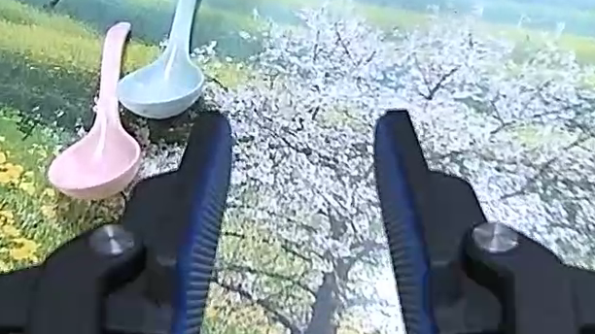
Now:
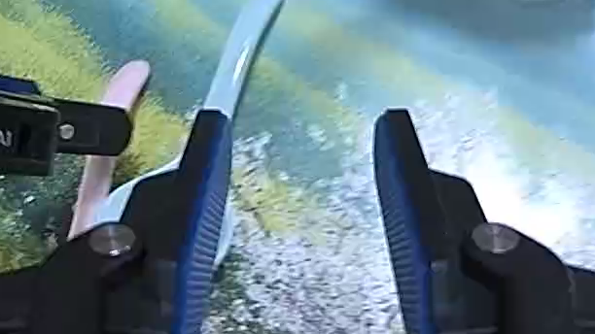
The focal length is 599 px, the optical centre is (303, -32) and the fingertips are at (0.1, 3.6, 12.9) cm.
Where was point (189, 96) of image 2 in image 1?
[159, 35]
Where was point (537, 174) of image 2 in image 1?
[385, 29]
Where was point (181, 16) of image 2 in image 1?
out of view
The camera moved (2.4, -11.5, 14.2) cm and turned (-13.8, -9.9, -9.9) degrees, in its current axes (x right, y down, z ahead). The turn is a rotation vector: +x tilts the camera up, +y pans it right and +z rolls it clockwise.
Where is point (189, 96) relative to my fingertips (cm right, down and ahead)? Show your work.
In image 1: (159, 35)
Lens distortion: small
Corrected for the turn = (159, 35) rotated by (13.8, 9.9, 9.9) degrees = (268, -126)
Shift in y = -126 - 96 = -222 px
Pixels from centre = -126 - (-32) = -94 px
Depth = (focal length * move down - pixels from centre * move ahead) / shift = (599 * (-11.5) - (-94) * 14.2) / (-222) = (-6888.5 - (-1334.8)) / (-222) = -5553.7 / (-222) = 25.0 cm
Right of the camera ≈ -4.9 cm
Down from the camera ≈ 5.5 cm
Offset = (right, down, depth) - fingertips = (-4.9, 5.5, 25.0) - (0.1, 3.6, 12.9) = (-5.0, 1.9, 12.1) cm
Would closing now pinch that exact spot? no
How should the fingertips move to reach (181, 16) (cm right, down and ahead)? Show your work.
In image 1: out of view, so can't triangulate
Estimated depth ≈ 27.4 cm
Right of the camera ≈ -5.7 cm
Down from the camera ≈ 2.3 cm
Offset = (right, down, depth) - fingertips = (-5.7, 2.3, 27.4) - (0.1, 3.6, 12.9) = (-5.8, -1.3, 14.5) cm
Would closing now pinch that exact spot? no
